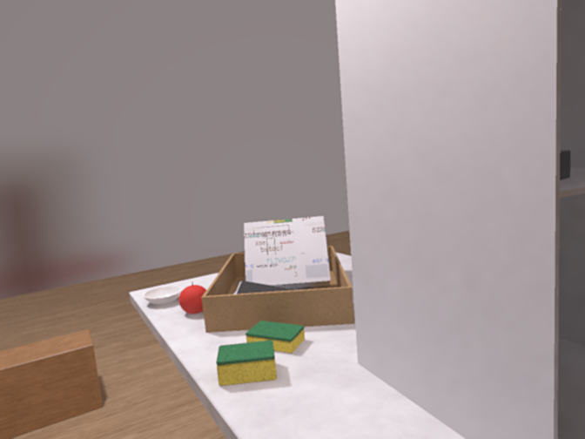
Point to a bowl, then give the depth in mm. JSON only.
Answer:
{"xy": [162, 293], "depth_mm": 1038}

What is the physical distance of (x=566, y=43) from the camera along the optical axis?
60.0 cm

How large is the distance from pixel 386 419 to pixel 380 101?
397 mm

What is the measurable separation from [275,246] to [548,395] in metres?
0.670

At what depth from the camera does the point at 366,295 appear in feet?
1.923

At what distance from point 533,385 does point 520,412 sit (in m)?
0.036

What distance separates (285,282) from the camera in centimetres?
93.5

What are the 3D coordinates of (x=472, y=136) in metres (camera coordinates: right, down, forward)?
(0.175, -0.081, 0.394)

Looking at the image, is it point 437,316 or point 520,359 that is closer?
point 520,359

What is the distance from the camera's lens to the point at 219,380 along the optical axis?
1.925 ft

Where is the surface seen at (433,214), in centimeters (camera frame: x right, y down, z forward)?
(15.7, -0.5, 45.2)

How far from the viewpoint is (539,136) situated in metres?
0.338

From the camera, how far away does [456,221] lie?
0.424 meters

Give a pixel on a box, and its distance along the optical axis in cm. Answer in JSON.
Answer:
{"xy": [287, 253], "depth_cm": 96.1}

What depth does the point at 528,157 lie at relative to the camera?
34.8 cm

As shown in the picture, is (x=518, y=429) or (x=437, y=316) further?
(x=437, y=316)

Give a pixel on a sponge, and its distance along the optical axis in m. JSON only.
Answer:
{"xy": [279, 334], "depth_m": 0.698}

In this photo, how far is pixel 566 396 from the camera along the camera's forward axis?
0.511 metres

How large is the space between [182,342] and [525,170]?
64.1 cm
